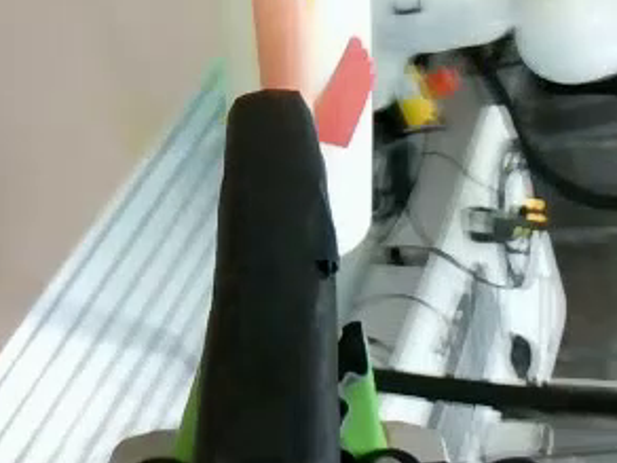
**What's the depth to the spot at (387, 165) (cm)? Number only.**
109.4

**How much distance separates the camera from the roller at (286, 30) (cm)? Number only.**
17.2

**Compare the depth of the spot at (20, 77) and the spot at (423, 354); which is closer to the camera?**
spot at (20, 77)

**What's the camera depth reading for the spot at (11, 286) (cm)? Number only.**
43.5

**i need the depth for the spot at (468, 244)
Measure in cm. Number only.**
115.1

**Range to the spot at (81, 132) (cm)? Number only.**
47.9

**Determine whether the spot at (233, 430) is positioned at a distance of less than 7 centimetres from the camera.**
no

